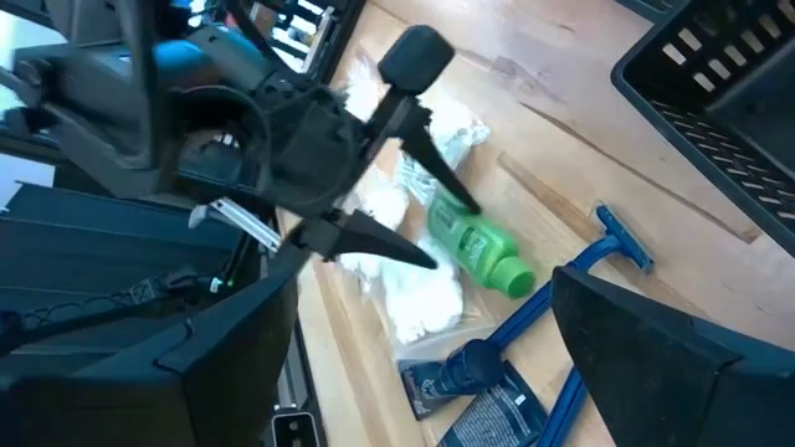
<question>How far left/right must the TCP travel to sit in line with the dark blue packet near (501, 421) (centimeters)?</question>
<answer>right: 5.0 cm</answer>
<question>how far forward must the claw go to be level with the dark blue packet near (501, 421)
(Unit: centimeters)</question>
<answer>8.3 cm</answer>
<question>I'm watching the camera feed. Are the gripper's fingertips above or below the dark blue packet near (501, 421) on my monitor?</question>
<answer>above</answer>
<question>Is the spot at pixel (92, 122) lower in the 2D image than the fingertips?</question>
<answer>no</answer>
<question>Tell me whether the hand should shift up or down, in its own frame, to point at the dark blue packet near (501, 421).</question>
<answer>down</answer>
